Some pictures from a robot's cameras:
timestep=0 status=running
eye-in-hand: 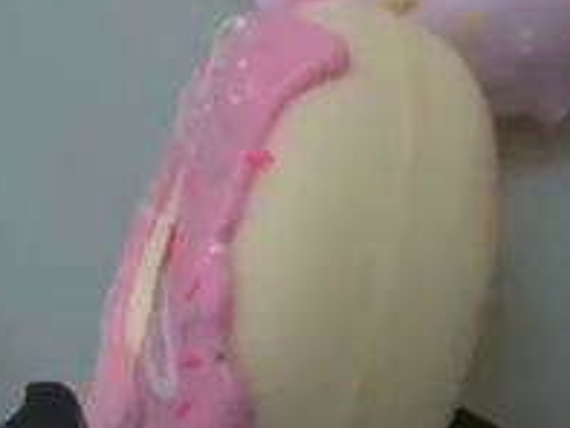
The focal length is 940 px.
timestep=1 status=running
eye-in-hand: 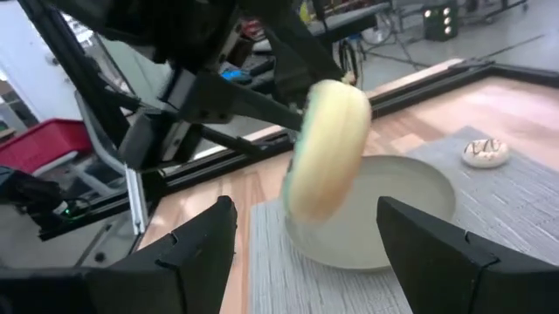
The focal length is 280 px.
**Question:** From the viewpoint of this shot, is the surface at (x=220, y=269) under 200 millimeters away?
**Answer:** yep

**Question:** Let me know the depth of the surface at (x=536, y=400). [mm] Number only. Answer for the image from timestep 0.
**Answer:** 140

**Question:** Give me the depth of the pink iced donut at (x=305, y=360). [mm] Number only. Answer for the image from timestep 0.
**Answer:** 79

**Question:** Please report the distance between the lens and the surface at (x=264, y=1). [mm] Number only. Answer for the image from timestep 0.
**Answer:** 142

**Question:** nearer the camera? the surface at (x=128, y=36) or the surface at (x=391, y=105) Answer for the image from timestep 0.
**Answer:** surface at (x=391, y=105)

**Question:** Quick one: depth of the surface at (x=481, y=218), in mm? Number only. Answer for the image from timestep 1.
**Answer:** 288

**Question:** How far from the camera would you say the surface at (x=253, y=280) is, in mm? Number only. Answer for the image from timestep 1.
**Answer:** 319

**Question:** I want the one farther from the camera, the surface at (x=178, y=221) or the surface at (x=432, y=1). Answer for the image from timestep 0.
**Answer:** surface at (x=432, y=1)

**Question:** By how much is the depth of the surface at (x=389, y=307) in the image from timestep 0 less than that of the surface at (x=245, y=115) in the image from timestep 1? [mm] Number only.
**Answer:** 75

